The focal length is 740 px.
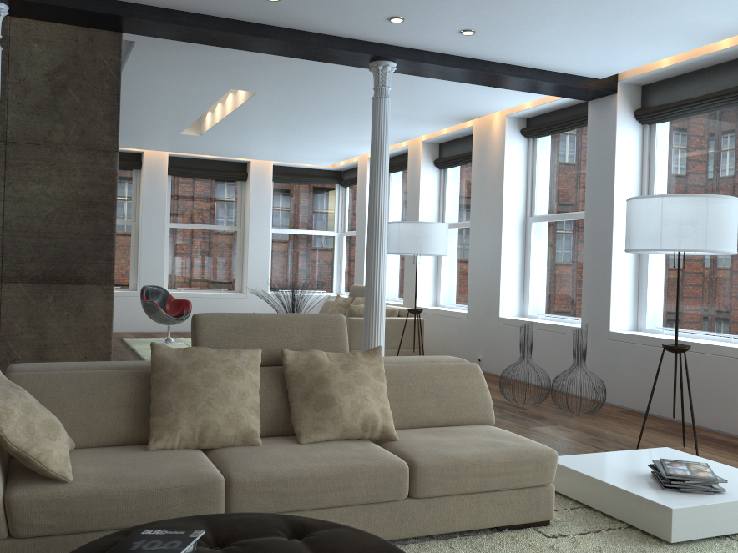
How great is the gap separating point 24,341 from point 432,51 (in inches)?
153

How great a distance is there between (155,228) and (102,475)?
995 cm

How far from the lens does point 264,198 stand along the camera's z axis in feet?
42.6

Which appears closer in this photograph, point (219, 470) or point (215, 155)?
point (219, 470)

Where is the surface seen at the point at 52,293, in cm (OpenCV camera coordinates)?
(-232, 12, 536)

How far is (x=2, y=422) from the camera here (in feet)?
8.31

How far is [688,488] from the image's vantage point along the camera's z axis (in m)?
3.52

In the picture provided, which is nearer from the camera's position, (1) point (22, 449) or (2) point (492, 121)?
(1) point (22, 449)

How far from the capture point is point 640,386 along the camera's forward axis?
658cm

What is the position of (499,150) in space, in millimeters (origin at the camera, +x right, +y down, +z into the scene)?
(1520, -1469, 8651)

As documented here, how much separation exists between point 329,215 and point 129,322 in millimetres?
4122

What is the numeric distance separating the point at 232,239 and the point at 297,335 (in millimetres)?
9700

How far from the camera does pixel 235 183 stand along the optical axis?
43.1 feet

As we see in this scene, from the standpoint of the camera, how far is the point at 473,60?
20.6ft

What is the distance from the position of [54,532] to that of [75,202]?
3.37 metres

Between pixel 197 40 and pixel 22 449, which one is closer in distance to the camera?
pixel 22 449

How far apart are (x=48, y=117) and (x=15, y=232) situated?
87 cm

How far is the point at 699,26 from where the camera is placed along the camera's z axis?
5.34 metres

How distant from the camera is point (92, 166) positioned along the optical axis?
545cm

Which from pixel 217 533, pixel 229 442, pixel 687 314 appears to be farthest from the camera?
pixel 687 314

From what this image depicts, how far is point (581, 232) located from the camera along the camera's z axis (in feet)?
25.7

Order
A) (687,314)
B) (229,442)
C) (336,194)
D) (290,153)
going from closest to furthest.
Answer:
(229,442) < (687,314) < (290,153) < (336,194)

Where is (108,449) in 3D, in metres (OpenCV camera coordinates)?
(-1.09, 0.72, 3.08)
